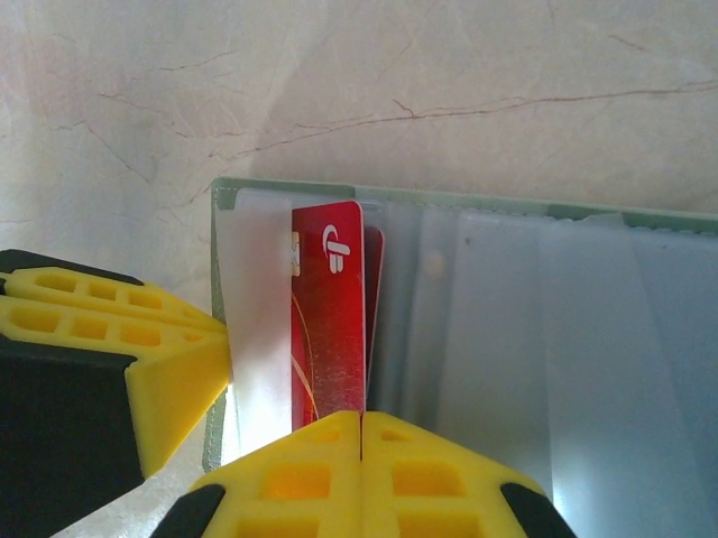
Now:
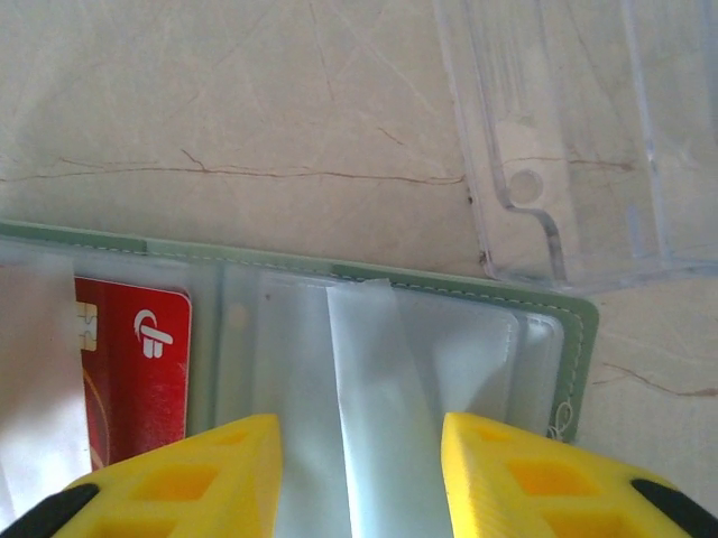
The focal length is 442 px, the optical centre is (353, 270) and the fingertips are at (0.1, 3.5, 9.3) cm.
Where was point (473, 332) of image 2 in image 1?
out of view
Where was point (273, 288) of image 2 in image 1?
[473, 231]
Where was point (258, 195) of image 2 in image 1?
[465, 134]
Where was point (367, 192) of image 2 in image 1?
[593, 115]
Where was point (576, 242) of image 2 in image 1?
out of view
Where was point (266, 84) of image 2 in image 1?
[478, 16]
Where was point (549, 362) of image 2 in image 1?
out of view
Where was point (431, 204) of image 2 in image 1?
[685, 118]
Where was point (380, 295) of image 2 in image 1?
[608, 233]
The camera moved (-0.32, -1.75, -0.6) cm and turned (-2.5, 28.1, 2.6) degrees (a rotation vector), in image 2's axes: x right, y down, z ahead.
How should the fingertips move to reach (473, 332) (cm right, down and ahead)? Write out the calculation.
Same point in image 1: out of view, so can't triangulate
Depth by eye ≈ 9.7 cm
Right of the camera = (x − centre x) × depth / focal length = (473 − 353) × 9.7 / 442 = 2.6 cm
Down from the camera = (y − centre y) × depth / focal length = (332 − 270) × 9.7 / 442 = 1.4 cm
From the fingertips = (right, down, depth) − fingertips = (2.6, 1.4, 9.7) − (0.1, 3.5, 9.3) = (2.5, -2.1, 0.4) cm
Between the fingers? maybe
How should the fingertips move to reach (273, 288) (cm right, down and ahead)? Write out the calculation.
Same point in image 1: (473, 231)
Lens distortion: small
Corrected for the turn = (473, 231) rotated by (2.5, -28.1, -2.6) degrees = (249, 211)
Shift in y = 211 − 288 = -77 px
Pixels from centre = 211 − 270 = -59 px
Depth = (focal length × move down − pixels from centre × move ahead) / shift = (442 × (-1.75) − (-59) × (-0.6)) / (-77) = (-773.5 − 35.4) / (-77) = -808.9 / (-77) = 10.5 cm
Right of the camera = (x − centre x) × depth / focal length = (273 − 353) × 10.5 / 442 = -1.9 cm
Down from the camera = (y − centre y) × depth / focal length = (288 − 270) × 10.5 / 442 = 0.4 cm
From the fingertips = (right, down, depth) − fingertips = (-1.9, 0.4, 10.5) − (0.1, 3.5, 9.3) = (-2.0, -3.1, 1.2) cm
Between the fingers? no
